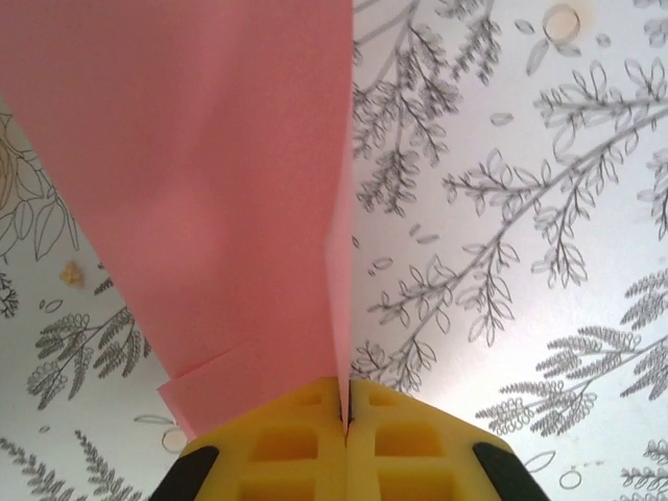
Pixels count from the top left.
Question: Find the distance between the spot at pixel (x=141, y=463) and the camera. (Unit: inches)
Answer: It's roughly 4.9 inches from the lens.

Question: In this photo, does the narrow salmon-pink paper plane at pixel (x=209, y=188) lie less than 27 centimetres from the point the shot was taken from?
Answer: yes

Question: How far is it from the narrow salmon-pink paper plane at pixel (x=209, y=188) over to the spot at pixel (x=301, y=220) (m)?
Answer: I get 0.027 metres.

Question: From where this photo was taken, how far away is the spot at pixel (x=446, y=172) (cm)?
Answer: It's roughly 11.1 centimetres from the lens.

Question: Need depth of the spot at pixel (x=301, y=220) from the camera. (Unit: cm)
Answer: I'd say 11.3 centimetres.

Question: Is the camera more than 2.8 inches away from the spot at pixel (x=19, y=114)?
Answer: yes

